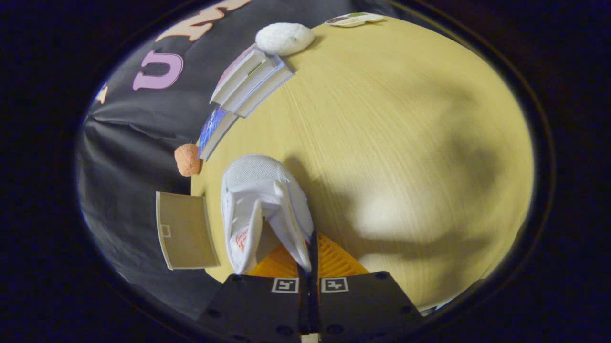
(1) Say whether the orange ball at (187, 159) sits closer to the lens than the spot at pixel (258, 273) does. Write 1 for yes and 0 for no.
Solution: 0
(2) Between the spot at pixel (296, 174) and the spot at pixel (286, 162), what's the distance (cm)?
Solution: Around 2.9 cm
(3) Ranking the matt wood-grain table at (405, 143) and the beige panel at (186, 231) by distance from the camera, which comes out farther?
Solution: The beige panel
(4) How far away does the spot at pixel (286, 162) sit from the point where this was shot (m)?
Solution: Around 0.213 m
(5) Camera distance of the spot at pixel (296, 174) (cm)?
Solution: Around 19.8 cm
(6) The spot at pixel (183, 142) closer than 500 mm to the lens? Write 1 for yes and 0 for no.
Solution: 0
